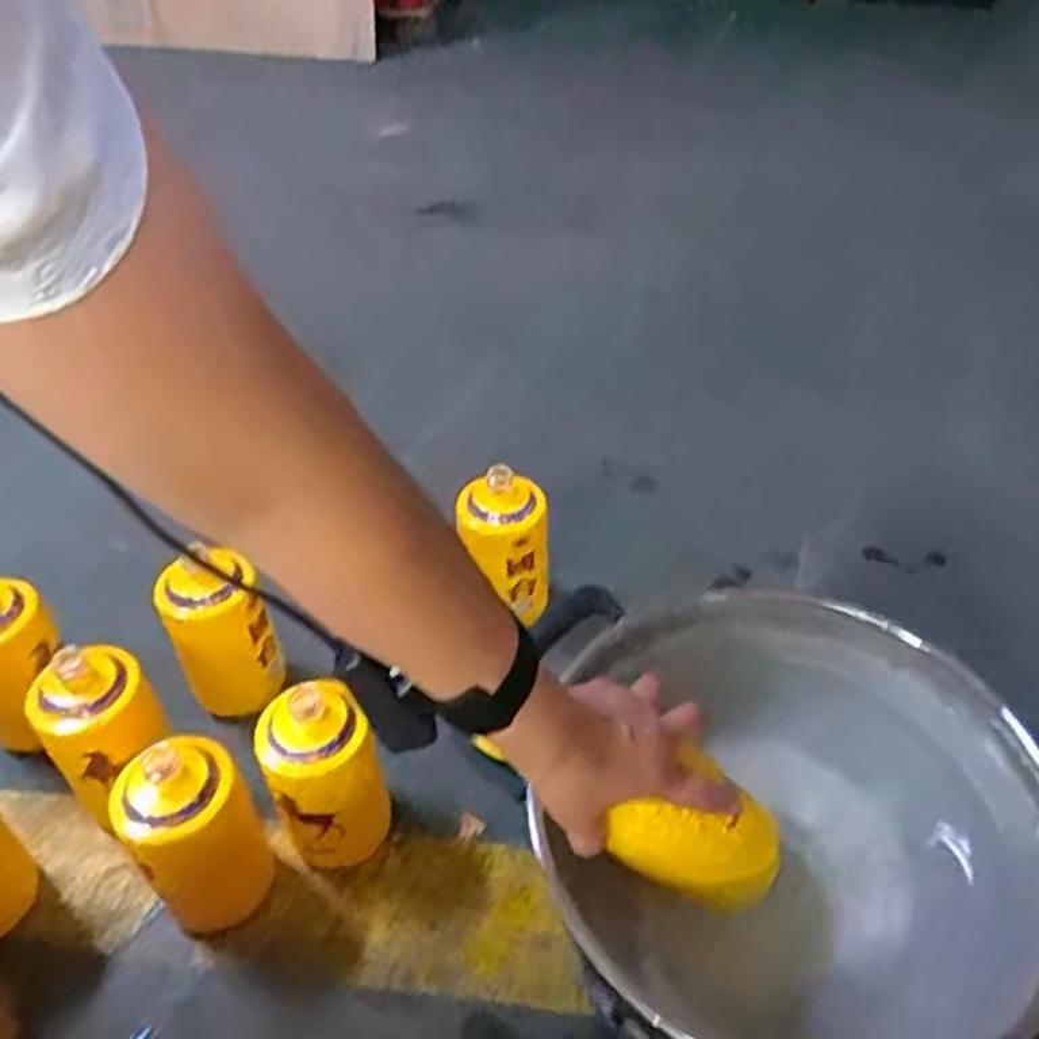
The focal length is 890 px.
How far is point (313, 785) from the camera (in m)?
0.686
